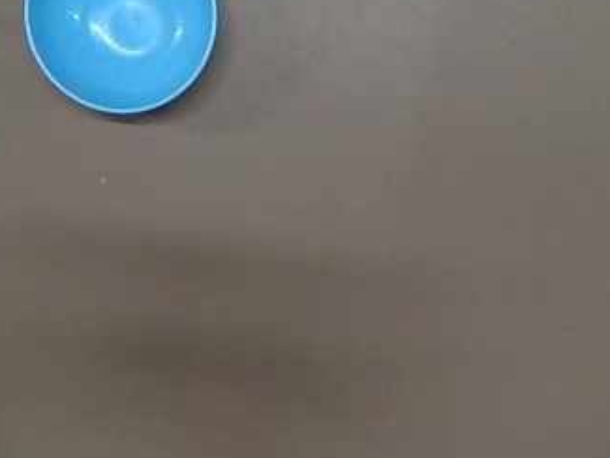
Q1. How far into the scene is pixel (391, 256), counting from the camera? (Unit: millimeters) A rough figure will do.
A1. ~591 millimeters.

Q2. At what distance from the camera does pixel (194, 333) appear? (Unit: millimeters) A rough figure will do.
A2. ~593 millimeters.

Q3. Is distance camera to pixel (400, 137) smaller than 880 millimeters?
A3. Yes.

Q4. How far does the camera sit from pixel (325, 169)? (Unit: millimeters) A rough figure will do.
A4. ~575 millimeters.

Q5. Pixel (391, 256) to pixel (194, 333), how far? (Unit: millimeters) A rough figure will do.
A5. ~172 millimeters.

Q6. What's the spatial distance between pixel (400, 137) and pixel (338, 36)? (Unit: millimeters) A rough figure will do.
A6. ~92 millimeters.

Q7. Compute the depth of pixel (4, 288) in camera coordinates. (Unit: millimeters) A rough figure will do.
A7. ~577 millimeters.

